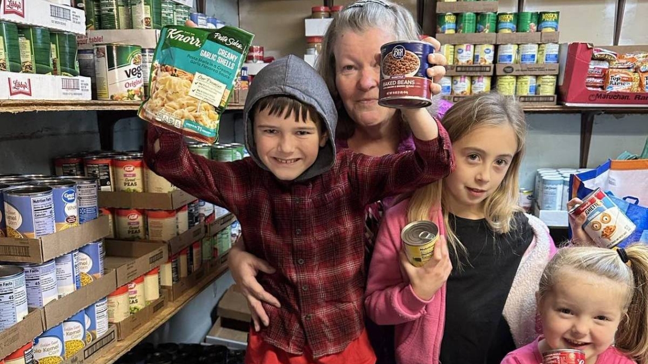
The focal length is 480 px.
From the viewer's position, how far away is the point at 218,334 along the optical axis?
287cm

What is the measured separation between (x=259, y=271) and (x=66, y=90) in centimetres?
73

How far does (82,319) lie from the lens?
4.37 ft

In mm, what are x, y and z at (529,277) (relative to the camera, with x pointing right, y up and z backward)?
(570, -266, -1323)

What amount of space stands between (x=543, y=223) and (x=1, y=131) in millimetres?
1696

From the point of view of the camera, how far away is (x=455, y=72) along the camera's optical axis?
9.17 feet

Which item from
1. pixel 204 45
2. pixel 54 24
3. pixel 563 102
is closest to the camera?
pixel 204 45

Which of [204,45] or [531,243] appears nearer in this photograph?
[204,45]

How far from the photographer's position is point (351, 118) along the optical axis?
1446 mm

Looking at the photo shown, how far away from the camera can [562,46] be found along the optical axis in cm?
276

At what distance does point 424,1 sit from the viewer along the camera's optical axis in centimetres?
315

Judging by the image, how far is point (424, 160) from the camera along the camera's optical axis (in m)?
1.07

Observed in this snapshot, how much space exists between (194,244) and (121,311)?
18.6 inches

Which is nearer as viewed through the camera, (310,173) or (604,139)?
(310,173)

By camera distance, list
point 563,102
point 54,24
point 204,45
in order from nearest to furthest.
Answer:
point 204,45 → point 54,24 → point 563,102

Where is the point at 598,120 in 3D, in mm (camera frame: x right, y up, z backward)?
(1835, 412, -3188)

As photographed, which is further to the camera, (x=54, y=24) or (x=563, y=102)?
(x=563, y=102)

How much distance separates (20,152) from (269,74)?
1.00 meters

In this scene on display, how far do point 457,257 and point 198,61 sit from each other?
84 centimetres

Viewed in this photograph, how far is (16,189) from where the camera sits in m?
1.22

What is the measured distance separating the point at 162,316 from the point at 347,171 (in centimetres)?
93

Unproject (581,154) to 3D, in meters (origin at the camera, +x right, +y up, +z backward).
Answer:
(1.75, 0.19, -3.23)

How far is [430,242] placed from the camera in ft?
3.51
